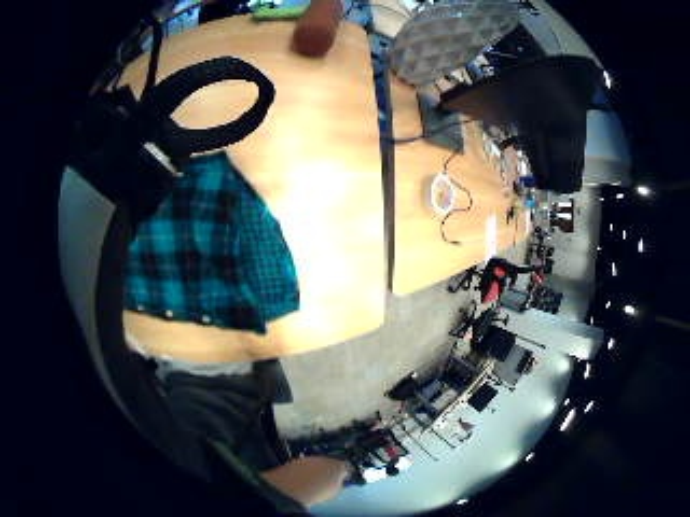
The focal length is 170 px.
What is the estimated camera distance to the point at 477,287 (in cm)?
141.5

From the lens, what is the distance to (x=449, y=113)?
0.412 m

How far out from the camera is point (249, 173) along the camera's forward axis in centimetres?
21.5

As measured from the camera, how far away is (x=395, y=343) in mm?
1498

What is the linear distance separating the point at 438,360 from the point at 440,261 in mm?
2609

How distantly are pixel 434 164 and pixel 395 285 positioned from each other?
1.172ft

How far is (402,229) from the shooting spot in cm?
39.8

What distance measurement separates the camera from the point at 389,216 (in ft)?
1.331

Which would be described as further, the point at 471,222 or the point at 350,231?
the point at 471,222

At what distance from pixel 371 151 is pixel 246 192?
0.729 feet

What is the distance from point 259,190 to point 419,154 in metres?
0.395

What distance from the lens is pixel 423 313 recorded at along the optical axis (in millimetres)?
1603

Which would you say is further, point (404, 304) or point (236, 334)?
point (404, 304)

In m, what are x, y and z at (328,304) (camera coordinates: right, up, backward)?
(-0.035, -0.127, -0.290)

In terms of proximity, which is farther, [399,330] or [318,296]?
[399,330]

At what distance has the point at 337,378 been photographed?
1.280 m

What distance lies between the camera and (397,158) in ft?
1.215

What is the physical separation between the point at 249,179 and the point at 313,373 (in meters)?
1.631

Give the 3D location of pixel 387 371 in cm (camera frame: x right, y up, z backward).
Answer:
(43.9, -155.0, -152.6)

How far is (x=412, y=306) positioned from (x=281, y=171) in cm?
168.8

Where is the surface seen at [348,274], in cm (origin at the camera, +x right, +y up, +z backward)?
(0.0, -7.1, -29.7)

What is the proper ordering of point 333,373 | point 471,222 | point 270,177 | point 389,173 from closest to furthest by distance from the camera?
point 270,177 < point 389,173 < point 471,222 < point 333,373

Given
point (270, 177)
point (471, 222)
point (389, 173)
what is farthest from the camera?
point (471, 222)
